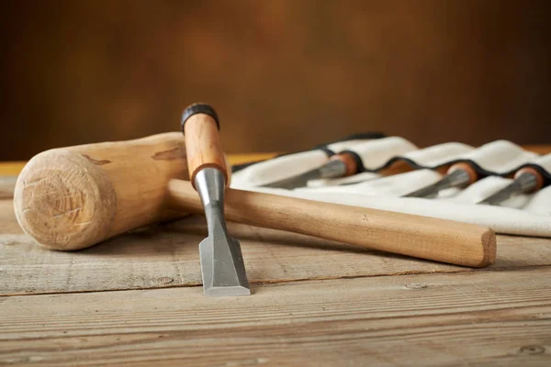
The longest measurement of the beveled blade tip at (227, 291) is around 3.0 cm.
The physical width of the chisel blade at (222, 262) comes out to 2.8 cm.
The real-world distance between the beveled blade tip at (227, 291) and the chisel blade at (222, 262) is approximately 2.6 cm.
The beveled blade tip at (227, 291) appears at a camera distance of 64.1 cm.
